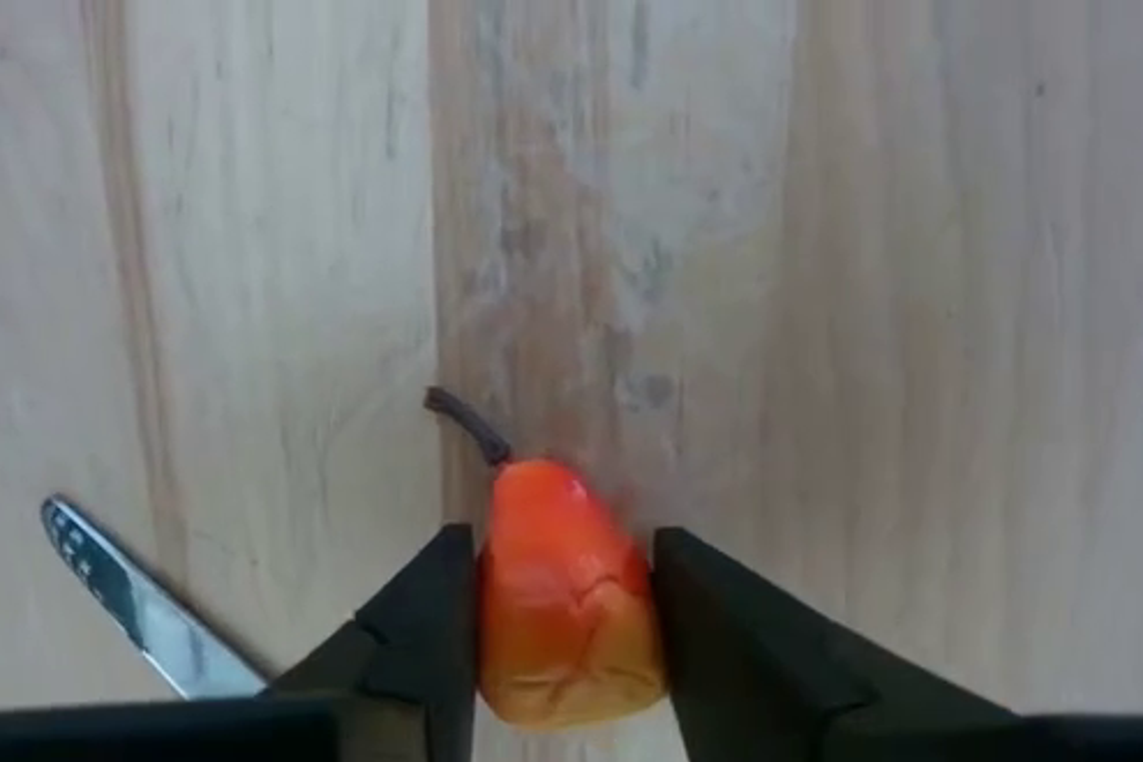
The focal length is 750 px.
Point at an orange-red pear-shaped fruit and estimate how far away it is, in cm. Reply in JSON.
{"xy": [555, 613], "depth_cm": 8.6}
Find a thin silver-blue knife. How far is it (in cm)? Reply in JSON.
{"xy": [135, 606], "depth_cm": 11.8}
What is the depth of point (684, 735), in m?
0.09
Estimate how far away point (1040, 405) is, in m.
0.10
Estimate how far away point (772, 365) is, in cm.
9.9
